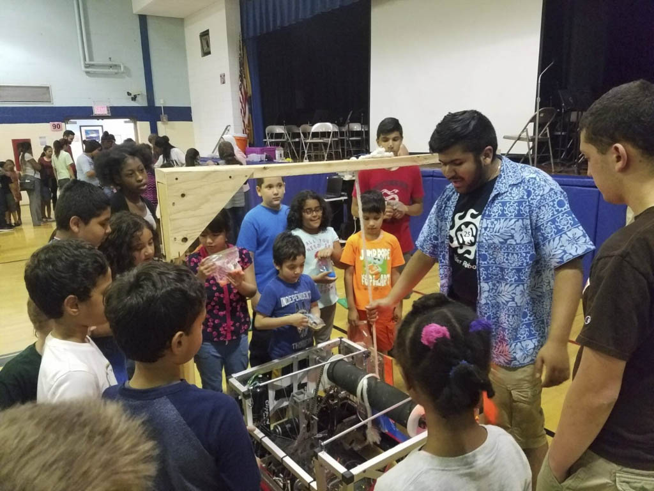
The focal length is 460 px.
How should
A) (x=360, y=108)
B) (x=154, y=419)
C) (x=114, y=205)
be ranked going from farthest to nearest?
(x=360, y=108)
(x=114, y=205)
(x=154, y=419)

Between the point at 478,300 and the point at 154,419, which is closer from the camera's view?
the point at 154,419

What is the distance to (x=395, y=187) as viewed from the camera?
9.91 feet

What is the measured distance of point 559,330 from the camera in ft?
4.67

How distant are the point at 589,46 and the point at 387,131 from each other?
5.20m

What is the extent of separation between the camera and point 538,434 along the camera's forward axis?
1.64 meters

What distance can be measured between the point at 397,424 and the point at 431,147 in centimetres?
97

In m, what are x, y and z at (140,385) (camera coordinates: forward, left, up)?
(1.06, 0.43, -0.32)

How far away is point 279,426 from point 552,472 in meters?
0.99

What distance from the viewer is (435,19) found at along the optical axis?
6.16 meters

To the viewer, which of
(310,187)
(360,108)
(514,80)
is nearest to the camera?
(514,80)

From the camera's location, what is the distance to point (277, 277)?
2350 millimetres

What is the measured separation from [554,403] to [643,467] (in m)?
1.66

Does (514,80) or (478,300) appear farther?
(514,80)

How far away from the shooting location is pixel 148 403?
39.4 inches

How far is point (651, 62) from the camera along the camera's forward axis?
683 cm

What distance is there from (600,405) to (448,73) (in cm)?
591

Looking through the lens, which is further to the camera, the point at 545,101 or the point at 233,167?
the point at 545,101

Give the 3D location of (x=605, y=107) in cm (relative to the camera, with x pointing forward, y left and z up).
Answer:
(99, -60, 30)

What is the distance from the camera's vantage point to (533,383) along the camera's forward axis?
1.58 metres

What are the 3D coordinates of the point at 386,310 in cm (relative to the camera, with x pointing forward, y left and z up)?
(244, -32, -34)

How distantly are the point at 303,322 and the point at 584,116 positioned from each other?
1.45 m

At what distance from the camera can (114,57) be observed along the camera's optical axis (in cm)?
1058
